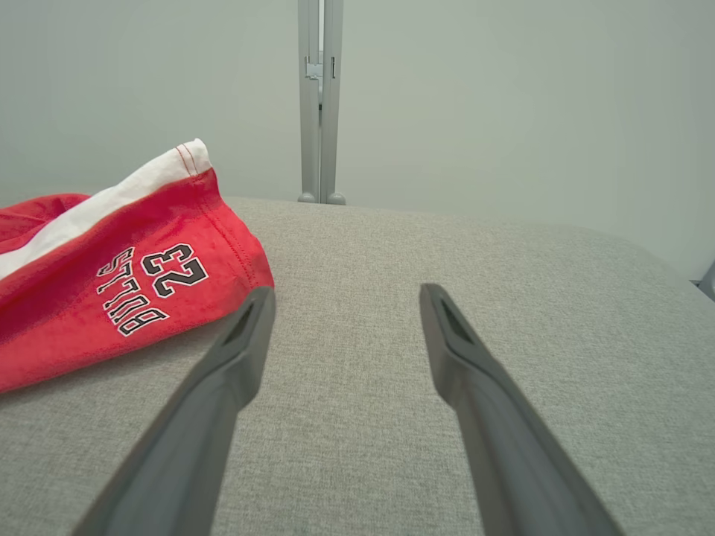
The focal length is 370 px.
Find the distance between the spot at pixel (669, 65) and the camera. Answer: ~23.7 inches
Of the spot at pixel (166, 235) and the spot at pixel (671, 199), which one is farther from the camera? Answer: the spot at pixel (671, 199)
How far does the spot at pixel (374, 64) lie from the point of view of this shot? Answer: ~24.9 inches
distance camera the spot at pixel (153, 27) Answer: ~23.3 inches
